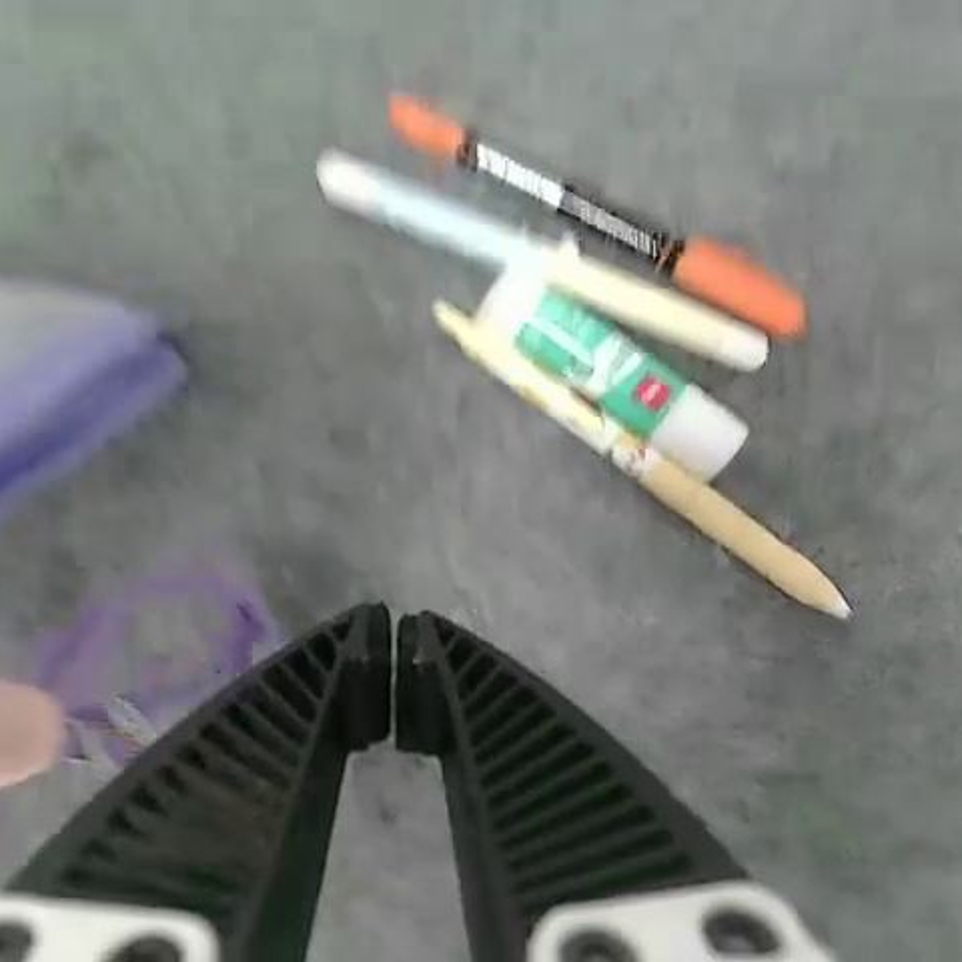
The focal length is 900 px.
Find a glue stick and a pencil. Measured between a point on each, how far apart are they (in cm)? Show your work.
Glue stick: at (562, 335), depth ≈ 25.3 cm
Pencil: at (678, 490), depth ≈ 25.0 cm
Gap in the image plane ≈ 5.4 cm
Depth gap = 25.3 - 25.0 = 0.3 cm
Straight-line distance = √(gap in the image plane² + depth gap²) = √(5.4² + 0.3²) = 5.4 cm
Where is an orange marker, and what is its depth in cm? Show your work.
Pixel: (706, 269)
Opposite edges: (389, 106), (805, 318)
Apparent span = √((805 - 389)² + (318 - 106)²) = 467 px
Actual span ≈ 14.0 cm
Depth = focal length × actual span / apparent span = 900 × 14.0 / 467 = 27.0 cm
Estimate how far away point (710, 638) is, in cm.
24.8
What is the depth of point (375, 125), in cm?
27.6
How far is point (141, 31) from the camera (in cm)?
28.2
